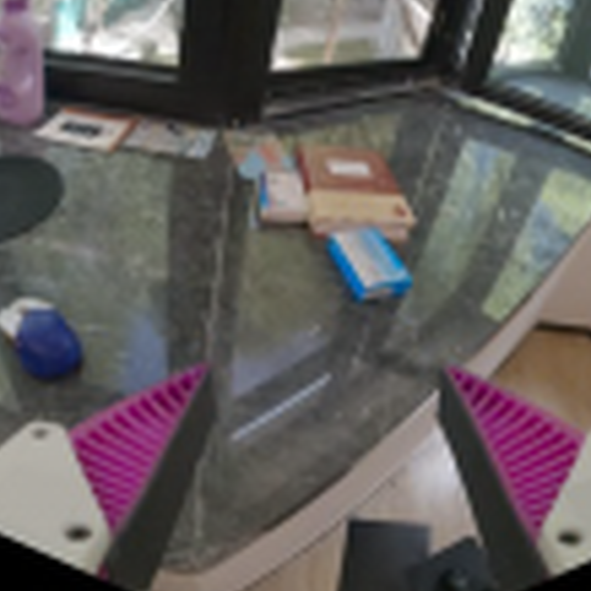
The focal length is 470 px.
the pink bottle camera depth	24.8 inches
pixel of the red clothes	no red clothes in this image
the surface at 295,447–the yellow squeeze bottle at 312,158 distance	no yellow squeeze bottle visible
